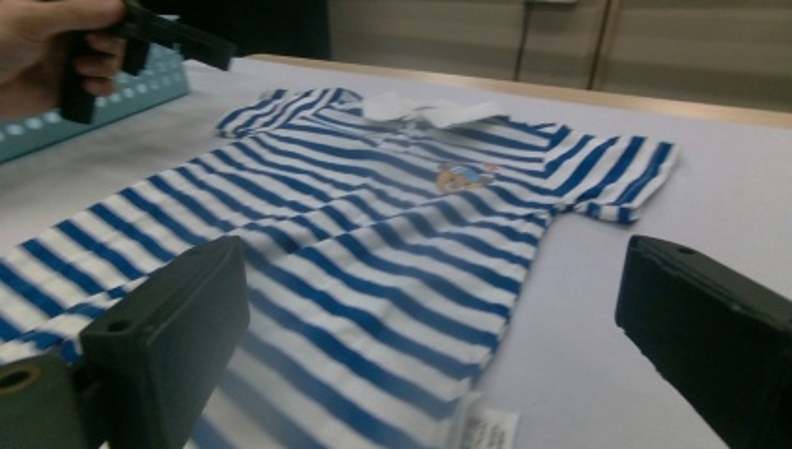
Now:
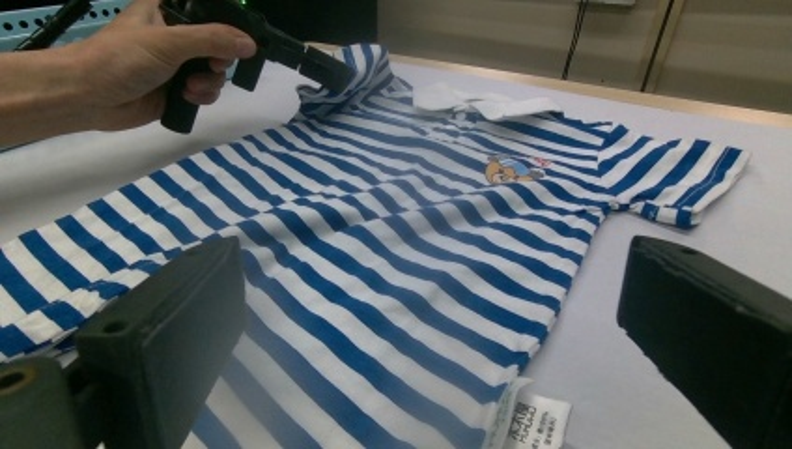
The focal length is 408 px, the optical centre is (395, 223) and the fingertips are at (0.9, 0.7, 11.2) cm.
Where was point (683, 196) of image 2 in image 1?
[623, 193]
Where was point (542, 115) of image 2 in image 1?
[489, 120]
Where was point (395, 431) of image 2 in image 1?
out of view
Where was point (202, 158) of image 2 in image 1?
[145, 185]
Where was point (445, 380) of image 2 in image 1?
[401, 399]
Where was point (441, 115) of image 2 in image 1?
[392, 124]
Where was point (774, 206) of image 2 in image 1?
[703, 197]
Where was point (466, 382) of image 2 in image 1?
[420, 400]
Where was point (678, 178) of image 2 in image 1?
[618, 175]
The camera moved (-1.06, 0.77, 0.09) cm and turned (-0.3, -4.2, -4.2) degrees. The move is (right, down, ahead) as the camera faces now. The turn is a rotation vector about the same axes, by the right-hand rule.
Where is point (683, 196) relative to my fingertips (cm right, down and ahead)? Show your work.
Same point in image 1: (623, 193)
Lens distortion: small, but there's too little parallax to triangulate reliably
Depth by eye ≈ 24.0 cm
Right of the camera ≈ 17.2 cm
Down from the camera ≈ -1.6 cm
Offset = (right, down, depth) - fingertips = (17.2, -1.6, 24.0) - (0.9, 0.7, 11.2) = (16.3, -2.3, 12.8) cm
Is that point where the fingertips would close? no
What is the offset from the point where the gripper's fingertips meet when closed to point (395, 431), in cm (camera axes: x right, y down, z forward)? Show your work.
Same point in image 1: out of view, so can't triangulate
Depth by eye ≈ 14.0 cm
Right of the camera = (x - centre x) · depth / focal length = (395 - 395) · 14.0 / 408 = 0.0 cm
Down from the camera = (y - centre y) · depth / focal length = (431 - 223) · 14.0 / 408 = 7.1 cm
Offset = (right, down, depth) - fingertips = (0.0, 7.1, 14.0) - (0.9, 0.7, 11.2) = (-0.9, 6.4, 2.8) cm
Is that point where the fingertips would close? no
